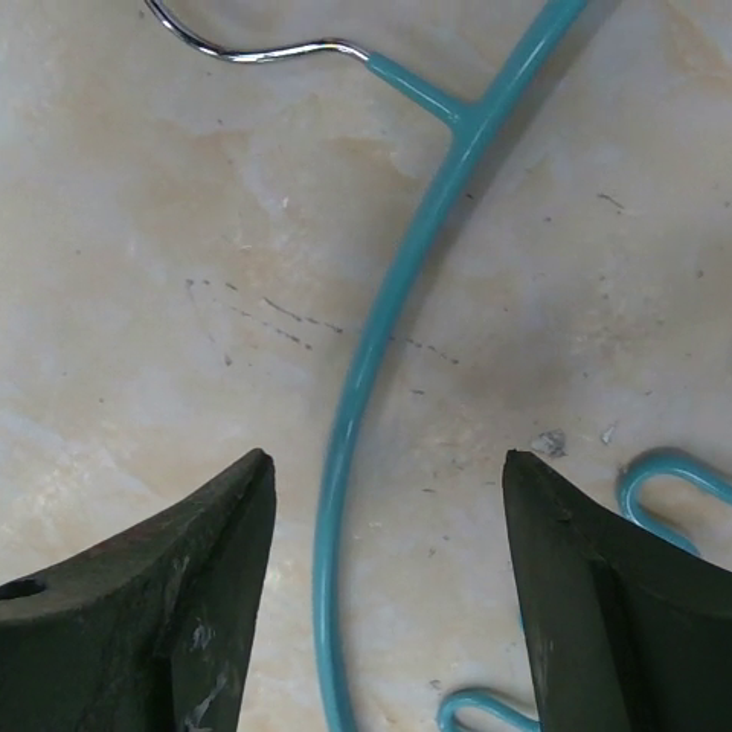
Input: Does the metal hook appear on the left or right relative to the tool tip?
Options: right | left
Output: left
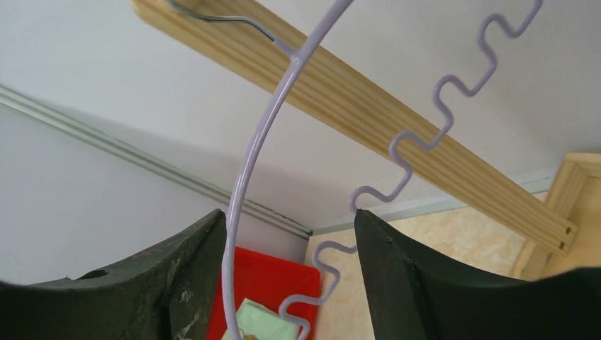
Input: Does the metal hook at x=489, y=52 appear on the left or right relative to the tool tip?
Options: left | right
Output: right
